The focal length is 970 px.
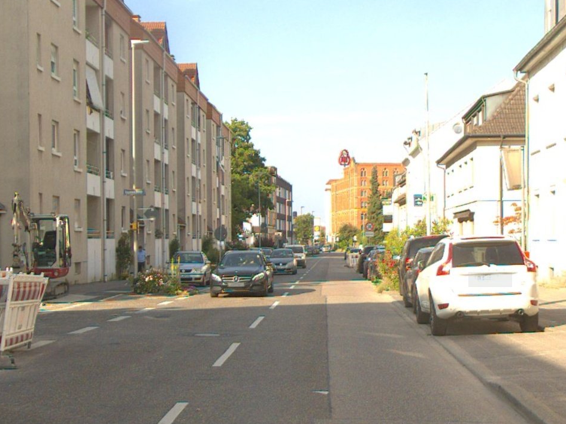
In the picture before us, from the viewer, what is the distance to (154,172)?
6032 centimetres

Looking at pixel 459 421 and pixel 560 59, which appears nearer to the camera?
pixel 459 421

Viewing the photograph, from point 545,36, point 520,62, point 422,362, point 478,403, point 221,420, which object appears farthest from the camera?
point 520,62

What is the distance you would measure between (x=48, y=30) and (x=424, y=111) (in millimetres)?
14440

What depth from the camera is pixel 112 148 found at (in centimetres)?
4747

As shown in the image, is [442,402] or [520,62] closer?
[442,402]

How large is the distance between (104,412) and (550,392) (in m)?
4.32

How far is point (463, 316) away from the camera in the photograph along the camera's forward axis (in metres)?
16.6

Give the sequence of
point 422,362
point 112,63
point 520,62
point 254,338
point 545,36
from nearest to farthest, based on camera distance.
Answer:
point 422,362 → point 254,338 → point 545,36 → point 520,62 → point 112,63

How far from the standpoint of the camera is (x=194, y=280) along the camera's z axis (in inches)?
1515

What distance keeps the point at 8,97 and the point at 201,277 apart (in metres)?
9.99

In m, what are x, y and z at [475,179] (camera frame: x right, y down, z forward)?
(10.19, -1.62, 51.18)

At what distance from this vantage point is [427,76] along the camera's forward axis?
33.3 meters

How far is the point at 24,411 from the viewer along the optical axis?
8.91 meters

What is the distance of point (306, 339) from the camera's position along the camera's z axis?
15.8m

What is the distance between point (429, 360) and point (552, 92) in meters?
21.9

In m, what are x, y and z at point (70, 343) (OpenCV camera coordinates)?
(-3.39, 2.01, 15.43)

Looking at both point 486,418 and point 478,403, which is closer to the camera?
point 486,418

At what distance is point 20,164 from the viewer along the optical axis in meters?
34.2

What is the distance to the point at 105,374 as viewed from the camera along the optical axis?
11501mm

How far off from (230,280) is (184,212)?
40.1 meters

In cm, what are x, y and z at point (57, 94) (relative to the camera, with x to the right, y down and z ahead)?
(-871, -431, 3762)

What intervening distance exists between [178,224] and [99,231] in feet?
72.1
